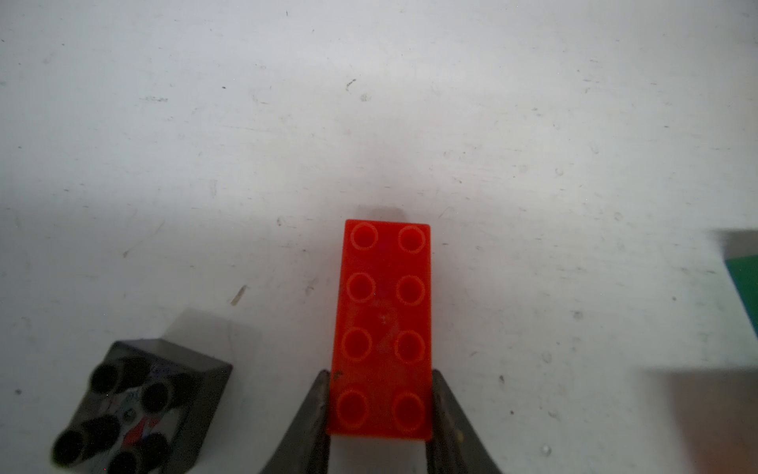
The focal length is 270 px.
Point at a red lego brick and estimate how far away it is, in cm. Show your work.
Position in the image: (380, 387)
Edges: (335, 326), (430, 332)
Size in pixels = sqrt((430 - 335)^2 + (332 - 326)^2) = 95 px
True size ≈ 3.0 cm
Distance from the camera = focal length * true size / size in pixels = 270 * 3.0 / 95 = 8.5 cm
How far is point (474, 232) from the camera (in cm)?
11.8
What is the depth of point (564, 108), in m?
0.140
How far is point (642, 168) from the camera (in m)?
0.131
